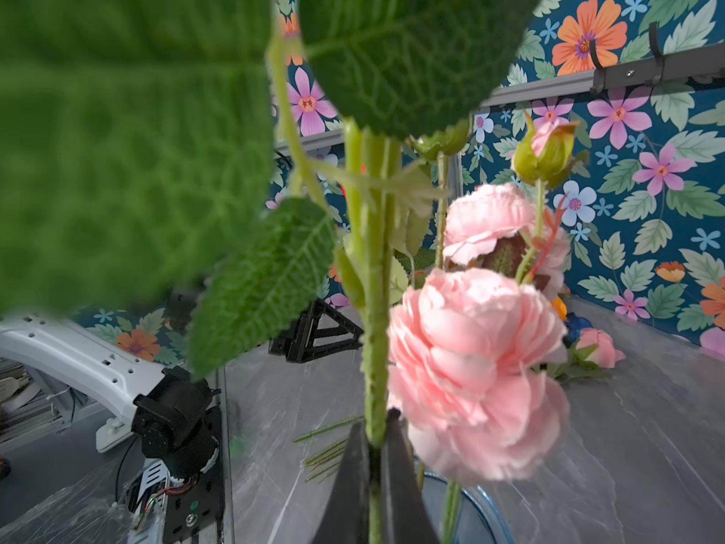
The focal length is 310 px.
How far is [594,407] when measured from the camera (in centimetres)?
42.9

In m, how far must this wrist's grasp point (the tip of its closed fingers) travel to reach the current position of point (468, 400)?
0.033

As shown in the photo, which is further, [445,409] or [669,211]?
[669,211]

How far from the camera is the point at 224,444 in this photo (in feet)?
1.696

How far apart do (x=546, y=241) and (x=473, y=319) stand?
0.072 m

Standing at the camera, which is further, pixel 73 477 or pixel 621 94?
pixel 73 477

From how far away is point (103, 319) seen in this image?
2.180 ft

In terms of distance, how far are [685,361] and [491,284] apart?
580 millimetres

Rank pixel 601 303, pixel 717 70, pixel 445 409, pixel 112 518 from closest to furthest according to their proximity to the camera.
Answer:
1. pixel 445 409
2. pixel 717 70
3. pixel 112 518
4. pixel 601 303

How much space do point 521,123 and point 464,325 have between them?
0.716 meters

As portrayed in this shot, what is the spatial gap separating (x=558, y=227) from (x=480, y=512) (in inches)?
5.93

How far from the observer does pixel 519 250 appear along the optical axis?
15.4 centimetres

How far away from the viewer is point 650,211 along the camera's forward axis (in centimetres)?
49.9

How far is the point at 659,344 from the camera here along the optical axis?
0.493m

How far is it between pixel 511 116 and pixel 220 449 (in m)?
0.839

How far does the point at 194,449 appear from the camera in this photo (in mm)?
454

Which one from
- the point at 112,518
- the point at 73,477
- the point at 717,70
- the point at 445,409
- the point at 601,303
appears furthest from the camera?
the point at 601,303

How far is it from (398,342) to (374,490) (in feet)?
0.152

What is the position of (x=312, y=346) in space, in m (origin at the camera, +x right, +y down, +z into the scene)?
(-0.051, 0.073, 0.324)

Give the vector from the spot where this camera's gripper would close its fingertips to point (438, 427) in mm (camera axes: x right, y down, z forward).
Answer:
(23, 1, 6)

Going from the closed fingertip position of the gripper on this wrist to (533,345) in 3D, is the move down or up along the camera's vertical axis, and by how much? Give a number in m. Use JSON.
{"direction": "up", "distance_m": 0.024}

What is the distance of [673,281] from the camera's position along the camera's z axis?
50.0 cm

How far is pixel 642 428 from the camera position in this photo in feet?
1.284

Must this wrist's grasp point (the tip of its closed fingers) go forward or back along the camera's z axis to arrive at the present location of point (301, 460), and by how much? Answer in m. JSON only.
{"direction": "forward", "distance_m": 0.368}

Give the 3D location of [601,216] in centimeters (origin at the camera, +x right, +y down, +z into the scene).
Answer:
(46.5, -10.0, 57.3)

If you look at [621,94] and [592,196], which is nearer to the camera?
[621,94]

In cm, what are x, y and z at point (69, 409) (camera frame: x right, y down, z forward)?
(-60.3, 26.4, 65.9)
